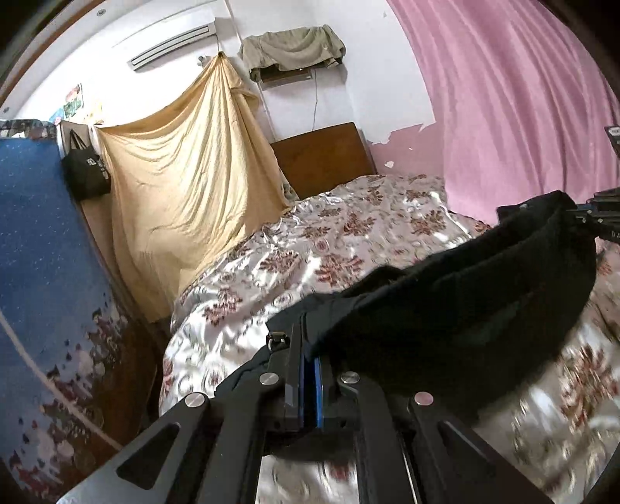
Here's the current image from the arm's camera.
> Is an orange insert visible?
No.
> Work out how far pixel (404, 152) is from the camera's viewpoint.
The estimated depth of pixel (404, 152) from the camera is 53.5 inches.
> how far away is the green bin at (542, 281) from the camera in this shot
I can't answer that: there isn't a green bin in the photo.
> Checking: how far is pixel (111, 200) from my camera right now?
Pixel (111, 200) lies at roughly 39.8 inches from the camera.
